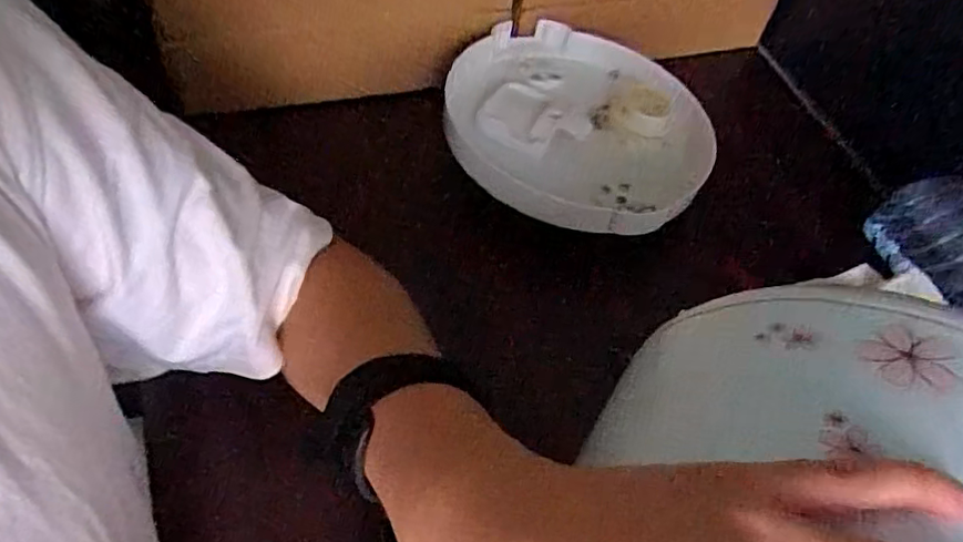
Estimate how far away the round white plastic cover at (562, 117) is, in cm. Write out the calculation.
Opposite edges: (443, 129), (713, 129)
True span ≈ 20.2 cm
Span in pixels = 713 − 443 = 270 px
Focal length ≈ 640 px
Depth = focal length × true span ÷ span in pixels = 640 × 20.2 ÷ 270 = 47.9 cm
